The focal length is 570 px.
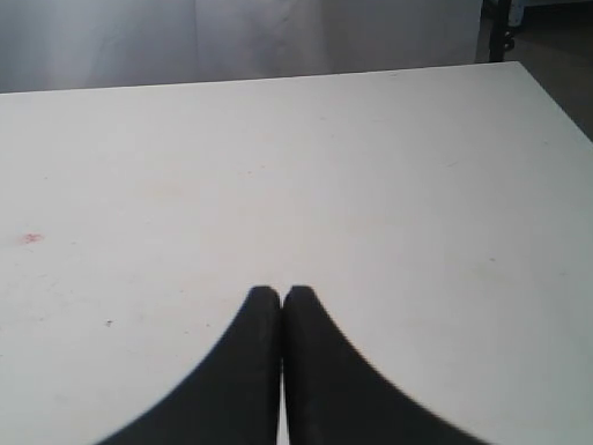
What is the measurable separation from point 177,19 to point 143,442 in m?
0.802

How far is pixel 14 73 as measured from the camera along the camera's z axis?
0.837 meters

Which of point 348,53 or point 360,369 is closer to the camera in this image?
point 360,369

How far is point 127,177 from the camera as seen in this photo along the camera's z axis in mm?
510

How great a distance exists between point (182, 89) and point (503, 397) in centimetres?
49.1

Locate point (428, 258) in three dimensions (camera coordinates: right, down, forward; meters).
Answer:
(0.093, 0.025, 0.410)

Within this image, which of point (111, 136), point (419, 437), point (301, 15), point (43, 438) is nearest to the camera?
point (419, 437)

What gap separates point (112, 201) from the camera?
48.0 cm

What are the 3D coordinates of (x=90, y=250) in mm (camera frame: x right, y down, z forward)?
(-156, 21, 429)

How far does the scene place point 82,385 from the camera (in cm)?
33.1

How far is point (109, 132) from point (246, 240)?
243 mm

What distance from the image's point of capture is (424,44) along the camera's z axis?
2.684ft

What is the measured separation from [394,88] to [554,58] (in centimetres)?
218.8

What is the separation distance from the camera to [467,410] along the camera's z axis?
31.2 cm

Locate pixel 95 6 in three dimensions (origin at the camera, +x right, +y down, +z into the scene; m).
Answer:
(-0.282, -0.303, 0.783)

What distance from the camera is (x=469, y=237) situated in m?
0.427

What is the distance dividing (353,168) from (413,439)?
452mm

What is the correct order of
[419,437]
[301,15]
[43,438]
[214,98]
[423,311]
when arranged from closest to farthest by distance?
[419,437] < [43,438] < [423,311] < [214,98] < [301,15]

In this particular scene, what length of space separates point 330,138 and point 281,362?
1.523ft

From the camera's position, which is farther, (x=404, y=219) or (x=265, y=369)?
(x=404, y=219)

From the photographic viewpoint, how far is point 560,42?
2.641 meters

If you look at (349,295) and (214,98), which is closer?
(349,295)

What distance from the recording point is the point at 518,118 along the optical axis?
0.569m
